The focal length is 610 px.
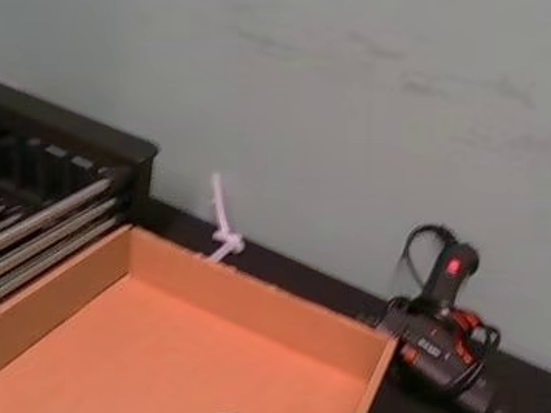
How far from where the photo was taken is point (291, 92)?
1.500 ft

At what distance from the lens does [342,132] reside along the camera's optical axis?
44.8cm

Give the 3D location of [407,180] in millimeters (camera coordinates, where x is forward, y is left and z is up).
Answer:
(437, -96, 19)

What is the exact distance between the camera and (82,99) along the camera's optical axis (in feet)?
1.831

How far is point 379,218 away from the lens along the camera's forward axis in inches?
18.04

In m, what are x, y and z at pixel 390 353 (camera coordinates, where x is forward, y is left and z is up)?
(0.357, -0.069, -0.089)

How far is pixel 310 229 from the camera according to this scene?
1.613ft

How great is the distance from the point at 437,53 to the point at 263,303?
199mm

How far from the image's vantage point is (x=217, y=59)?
0.478 metres

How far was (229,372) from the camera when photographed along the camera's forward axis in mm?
375

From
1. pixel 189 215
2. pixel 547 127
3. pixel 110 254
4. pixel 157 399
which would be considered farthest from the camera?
pixel 189 215

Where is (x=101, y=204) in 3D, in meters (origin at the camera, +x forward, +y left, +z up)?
(0.400, 0.109, 0.000)

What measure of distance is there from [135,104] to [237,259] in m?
0.160

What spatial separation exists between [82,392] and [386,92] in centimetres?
27.0

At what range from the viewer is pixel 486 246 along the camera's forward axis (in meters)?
0.426

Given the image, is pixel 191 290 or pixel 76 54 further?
pixel 76 54

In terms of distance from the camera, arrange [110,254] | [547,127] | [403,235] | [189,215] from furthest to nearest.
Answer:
1. [189,215]
2. [403,235]
3. [110,254]
4. [547,127]

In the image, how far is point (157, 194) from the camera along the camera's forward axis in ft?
1.822

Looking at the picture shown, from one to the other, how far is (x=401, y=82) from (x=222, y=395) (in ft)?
0.770

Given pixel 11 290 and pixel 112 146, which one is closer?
pixel 11 290

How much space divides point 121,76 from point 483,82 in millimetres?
297

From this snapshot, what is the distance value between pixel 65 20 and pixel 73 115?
12.9 cm

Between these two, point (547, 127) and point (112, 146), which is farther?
point (112, 146)
